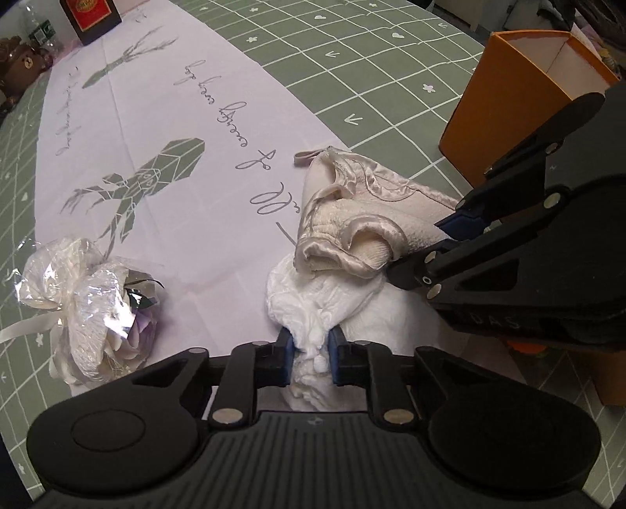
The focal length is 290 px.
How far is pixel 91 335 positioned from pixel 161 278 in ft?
0.23

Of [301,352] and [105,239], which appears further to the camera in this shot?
[105,239]

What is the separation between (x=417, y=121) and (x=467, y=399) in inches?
9.12

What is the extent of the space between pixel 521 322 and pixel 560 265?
18mm

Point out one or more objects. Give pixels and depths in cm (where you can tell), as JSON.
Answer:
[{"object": "crumpled white cloth", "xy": [308, 297], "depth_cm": 15.0}, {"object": "pale table runner", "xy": [156, 117], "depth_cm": 23.2}, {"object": "red-labelled box", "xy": [90, 15]}, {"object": "cellophane-wrapped fabric flower", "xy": [98, 309], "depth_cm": 12.9}, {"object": "open orange box", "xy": [520, 98], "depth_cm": 11.9}]

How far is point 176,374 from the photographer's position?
84 millimetres

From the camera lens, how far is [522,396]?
0.185 feet

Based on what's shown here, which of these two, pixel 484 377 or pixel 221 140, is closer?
pixel 484 377

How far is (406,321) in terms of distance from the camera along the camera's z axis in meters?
0.16

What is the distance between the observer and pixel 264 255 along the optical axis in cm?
18.8

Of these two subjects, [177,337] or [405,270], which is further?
[177,337]

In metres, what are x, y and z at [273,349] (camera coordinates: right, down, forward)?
(-0.016, 0.035, 0.112)

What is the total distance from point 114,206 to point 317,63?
0.24 m

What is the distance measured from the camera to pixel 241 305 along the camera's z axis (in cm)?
17.9

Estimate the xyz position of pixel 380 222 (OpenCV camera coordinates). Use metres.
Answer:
(0.031, -0.018, 0.136)

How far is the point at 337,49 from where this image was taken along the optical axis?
0.26 metres

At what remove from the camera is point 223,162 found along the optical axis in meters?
0.21

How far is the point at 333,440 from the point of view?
53 mm
